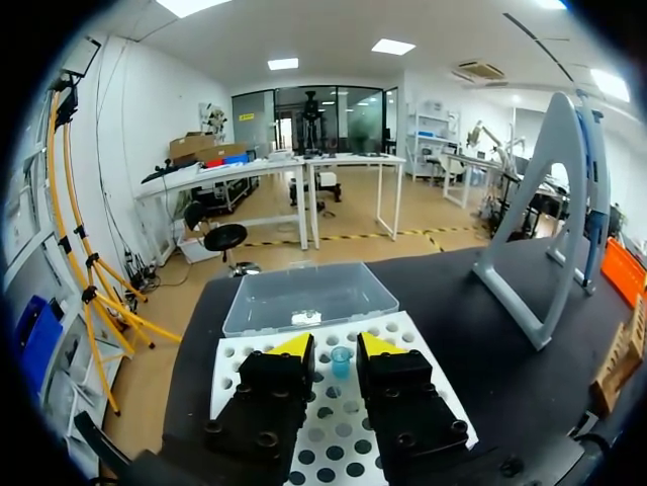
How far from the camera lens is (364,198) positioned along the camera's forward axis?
117.96 inches

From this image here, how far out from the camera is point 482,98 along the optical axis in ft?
10.844

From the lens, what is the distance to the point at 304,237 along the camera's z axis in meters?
1.775

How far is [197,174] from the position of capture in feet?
4.359

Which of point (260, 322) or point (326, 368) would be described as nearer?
point (326, 368)

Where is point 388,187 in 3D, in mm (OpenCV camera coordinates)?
(937, -1130, 3504)

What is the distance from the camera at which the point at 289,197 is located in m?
3.104

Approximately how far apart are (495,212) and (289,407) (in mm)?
2934

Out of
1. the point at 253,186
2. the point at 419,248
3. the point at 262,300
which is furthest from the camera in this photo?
the point at 253,186

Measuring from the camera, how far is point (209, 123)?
2.966 metres

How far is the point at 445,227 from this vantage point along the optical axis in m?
2.180

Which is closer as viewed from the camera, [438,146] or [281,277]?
[281,277]

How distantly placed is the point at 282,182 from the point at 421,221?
106.24 inches

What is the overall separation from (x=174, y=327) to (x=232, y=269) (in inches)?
24.79

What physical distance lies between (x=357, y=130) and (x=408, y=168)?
185.1cm

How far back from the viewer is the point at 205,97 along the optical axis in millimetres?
2663

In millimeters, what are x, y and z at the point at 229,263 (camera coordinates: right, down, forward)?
(-783, 77, 1483)

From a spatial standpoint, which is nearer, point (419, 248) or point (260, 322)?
point (260, 322)

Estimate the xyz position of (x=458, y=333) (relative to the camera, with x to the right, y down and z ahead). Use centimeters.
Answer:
(13.1, 8.5, 18.9)

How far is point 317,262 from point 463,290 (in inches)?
57.42

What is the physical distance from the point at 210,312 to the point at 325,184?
2.881 meters

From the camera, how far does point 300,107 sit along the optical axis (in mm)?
4472

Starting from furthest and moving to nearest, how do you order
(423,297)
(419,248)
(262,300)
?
(419,248), (423,297), (262,300)
